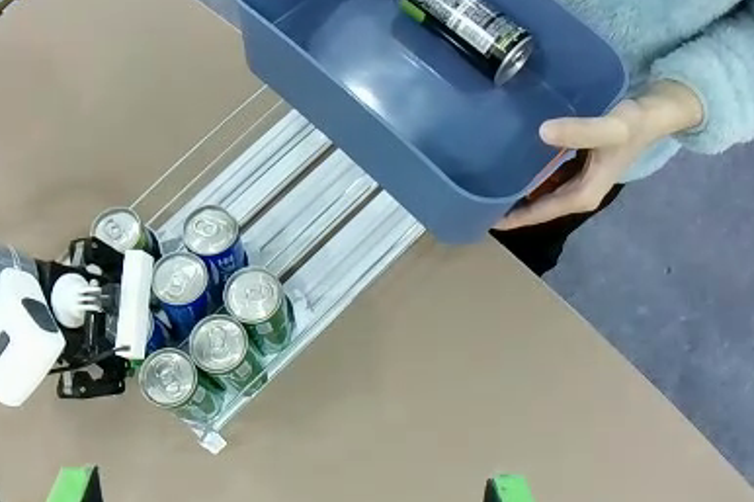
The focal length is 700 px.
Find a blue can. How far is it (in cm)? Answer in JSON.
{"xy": [209, 235], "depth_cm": 63.4}
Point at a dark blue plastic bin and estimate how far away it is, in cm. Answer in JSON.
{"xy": [448, 139], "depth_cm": 57.4}
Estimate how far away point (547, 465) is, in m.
0.675
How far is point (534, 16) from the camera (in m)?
0.525
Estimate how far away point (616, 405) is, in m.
0.684
